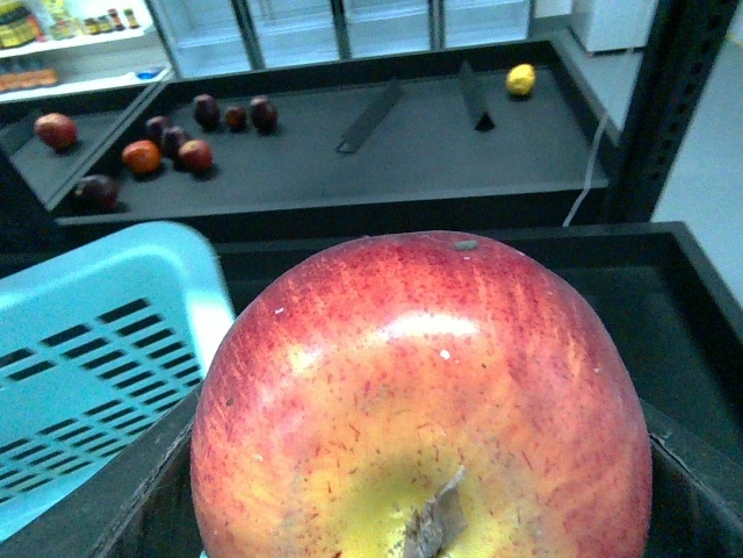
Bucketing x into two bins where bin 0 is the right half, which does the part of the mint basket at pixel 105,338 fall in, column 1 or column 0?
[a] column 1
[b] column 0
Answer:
a
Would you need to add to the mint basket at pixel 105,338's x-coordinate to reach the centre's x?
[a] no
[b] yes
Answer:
b
